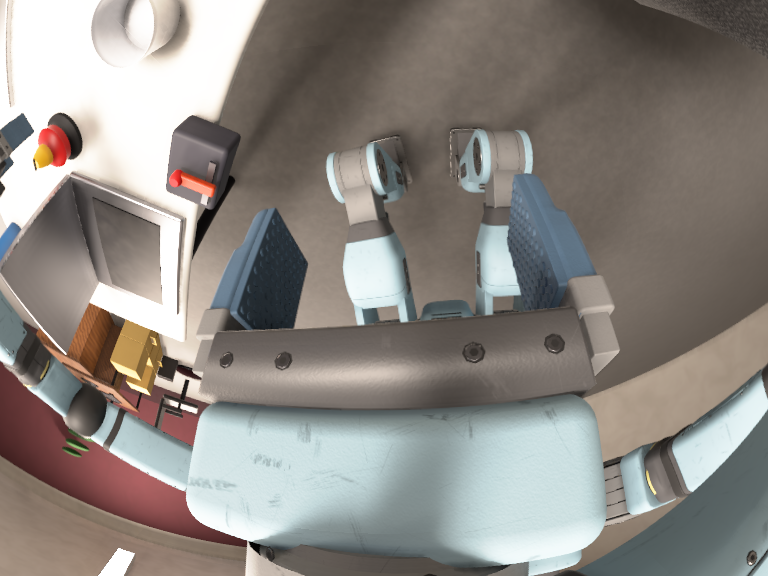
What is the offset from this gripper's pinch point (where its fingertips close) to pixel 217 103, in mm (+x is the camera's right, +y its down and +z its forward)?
(-231, -222, 202)

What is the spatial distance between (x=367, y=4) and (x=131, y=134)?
79.6 centimetres

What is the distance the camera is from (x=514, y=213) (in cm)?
11.1

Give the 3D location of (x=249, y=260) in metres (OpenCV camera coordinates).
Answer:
(-0.048, -0.010, 0.105)

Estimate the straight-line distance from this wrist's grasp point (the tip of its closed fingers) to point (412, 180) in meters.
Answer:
1.183

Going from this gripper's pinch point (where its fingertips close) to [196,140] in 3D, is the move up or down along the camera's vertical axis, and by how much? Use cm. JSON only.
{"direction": "up", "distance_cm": 16.2}

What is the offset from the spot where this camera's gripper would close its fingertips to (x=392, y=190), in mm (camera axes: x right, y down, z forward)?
(17, -226, 659)

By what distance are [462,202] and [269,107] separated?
90.5 centimetres

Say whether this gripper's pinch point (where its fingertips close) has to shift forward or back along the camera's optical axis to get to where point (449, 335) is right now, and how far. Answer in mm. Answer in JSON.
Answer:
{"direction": "back", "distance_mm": 63}

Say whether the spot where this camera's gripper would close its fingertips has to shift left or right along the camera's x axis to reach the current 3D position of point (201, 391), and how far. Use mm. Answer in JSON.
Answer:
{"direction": "left", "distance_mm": 53}

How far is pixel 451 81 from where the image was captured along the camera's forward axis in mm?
894

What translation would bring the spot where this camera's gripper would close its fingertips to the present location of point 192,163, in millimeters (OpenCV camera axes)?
(-265, -142, 218)

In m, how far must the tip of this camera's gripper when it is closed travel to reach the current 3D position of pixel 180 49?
0.402

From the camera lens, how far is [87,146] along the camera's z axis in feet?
1.113

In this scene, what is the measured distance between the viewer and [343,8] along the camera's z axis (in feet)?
2.273

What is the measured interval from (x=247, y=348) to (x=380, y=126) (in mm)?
1161

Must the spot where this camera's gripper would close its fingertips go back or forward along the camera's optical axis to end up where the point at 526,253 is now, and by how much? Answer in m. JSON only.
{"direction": "back", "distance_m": 0.025}

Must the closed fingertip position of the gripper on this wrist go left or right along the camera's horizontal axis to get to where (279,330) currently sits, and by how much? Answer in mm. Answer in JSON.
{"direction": "left", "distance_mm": 32}

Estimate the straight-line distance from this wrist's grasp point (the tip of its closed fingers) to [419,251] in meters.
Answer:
1.505

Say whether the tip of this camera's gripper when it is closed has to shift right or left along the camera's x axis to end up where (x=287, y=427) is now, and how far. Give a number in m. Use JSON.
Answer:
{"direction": "left", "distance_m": 0.026}
